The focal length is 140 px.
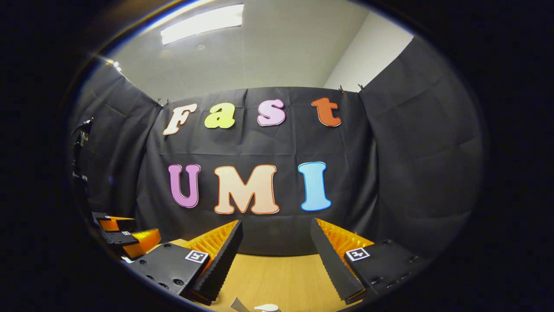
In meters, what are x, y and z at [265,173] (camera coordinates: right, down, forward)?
(-0.065, 0.090, 0.802)

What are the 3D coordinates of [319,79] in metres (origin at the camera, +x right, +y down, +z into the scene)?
(0.807, -1.729, 2.140)

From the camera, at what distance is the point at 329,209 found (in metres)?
0.721

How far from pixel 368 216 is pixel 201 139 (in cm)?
129.8

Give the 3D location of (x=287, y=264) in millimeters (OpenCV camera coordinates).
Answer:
(59, 670, 566)

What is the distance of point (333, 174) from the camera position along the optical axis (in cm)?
78.6

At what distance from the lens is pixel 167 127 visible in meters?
0.900

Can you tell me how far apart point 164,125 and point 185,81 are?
6.336 ft

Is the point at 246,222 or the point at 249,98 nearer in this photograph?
the point at 246,222

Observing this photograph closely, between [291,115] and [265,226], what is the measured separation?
0.829 meters

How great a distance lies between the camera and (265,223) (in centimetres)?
70.0

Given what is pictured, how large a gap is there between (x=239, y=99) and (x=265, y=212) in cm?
95.3

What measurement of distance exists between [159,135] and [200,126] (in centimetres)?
45.5

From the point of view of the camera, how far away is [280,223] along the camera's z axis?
27.59 inches

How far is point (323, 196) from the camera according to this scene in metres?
0.747

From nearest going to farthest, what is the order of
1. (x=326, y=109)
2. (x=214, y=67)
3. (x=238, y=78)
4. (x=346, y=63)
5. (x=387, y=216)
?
(x=387, y=216), (x=326, y=109), (x=346, y=63), (x=214, y=67), (x=238, y=78)

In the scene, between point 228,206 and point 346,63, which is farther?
point 346,63

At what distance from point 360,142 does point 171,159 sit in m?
1.354

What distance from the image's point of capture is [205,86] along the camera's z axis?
2210 millimetres

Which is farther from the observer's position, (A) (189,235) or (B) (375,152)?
(B) (375,152)

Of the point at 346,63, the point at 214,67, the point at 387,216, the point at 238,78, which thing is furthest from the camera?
the point at 238,78

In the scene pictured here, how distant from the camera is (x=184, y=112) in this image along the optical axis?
951mm

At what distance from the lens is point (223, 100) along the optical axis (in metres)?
1.000
